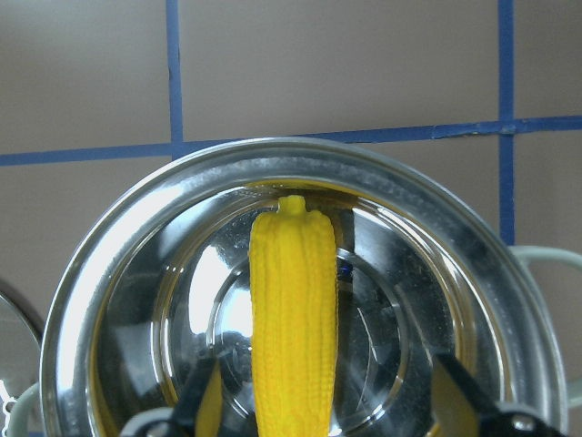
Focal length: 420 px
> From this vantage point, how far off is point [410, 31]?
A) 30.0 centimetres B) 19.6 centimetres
A)
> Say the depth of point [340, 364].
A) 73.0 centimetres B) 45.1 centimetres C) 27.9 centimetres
C)
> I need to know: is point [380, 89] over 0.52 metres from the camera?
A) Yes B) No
B)
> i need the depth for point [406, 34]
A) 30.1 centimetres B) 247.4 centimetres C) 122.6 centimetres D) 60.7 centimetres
A)
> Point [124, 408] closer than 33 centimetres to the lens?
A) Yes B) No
A)
